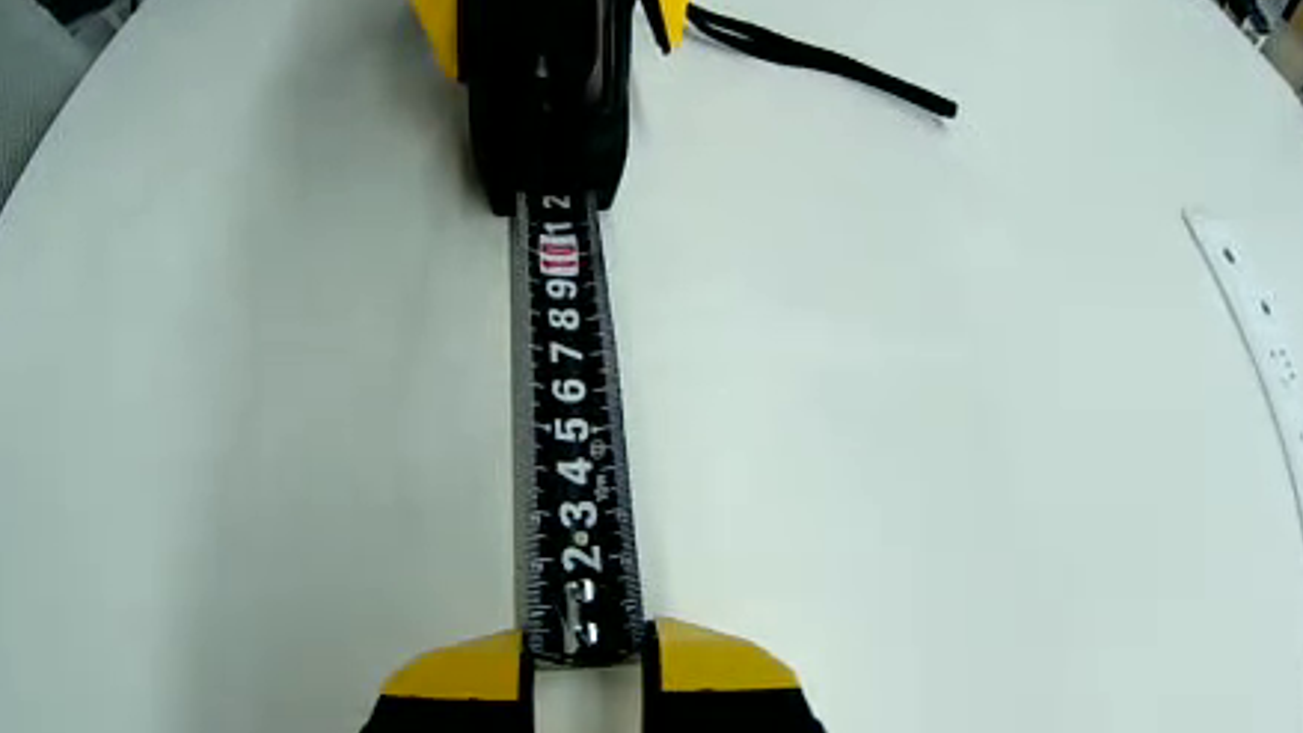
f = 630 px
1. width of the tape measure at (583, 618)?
2.3 cm
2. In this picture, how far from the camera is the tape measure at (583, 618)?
11.8 cm
